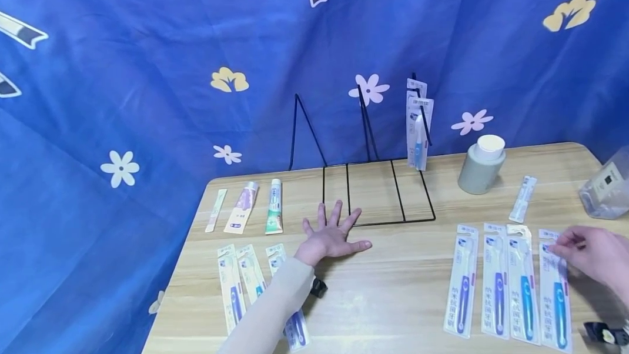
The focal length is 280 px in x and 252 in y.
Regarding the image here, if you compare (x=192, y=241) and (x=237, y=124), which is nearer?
(x=237, y=124)

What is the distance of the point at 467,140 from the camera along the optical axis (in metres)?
0.688

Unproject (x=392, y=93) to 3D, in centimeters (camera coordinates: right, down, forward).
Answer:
(16.1, -19.2, 56.2)

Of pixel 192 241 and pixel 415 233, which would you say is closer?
pixel 415 233

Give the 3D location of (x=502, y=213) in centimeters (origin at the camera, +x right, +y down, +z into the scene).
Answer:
(40.8, 8.9, 59.6)

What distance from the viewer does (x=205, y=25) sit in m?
0.443

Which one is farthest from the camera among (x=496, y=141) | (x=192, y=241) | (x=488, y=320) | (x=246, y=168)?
(x=246, y=168)

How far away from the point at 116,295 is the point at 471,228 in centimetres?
73.2

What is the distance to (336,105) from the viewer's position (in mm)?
605

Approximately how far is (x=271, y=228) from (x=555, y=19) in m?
0.701

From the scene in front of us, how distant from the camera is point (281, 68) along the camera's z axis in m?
0.508

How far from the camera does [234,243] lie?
674 mm

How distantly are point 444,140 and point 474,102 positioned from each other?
0.134 meters

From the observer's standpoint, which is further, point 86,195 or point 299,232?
point 299,232

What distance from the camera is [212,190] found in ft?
2.630

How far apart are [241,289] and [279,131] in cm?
39.6

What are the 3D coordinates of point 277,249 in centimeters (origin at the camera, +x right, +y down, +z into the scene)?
(-8.3, 18.4, 64.4)

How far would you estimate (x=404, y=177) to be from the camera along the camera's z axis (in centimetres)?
71.1

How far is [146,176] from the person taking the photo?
0.610 metres

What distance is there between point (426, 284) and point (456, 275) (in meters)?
0.062

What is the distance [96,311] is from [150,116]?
0.414 m

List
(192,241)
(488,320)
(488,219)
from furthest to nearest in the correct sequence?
(192,241), (488,219), (488,320)

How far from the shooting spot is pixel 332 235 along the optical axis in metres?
0.575
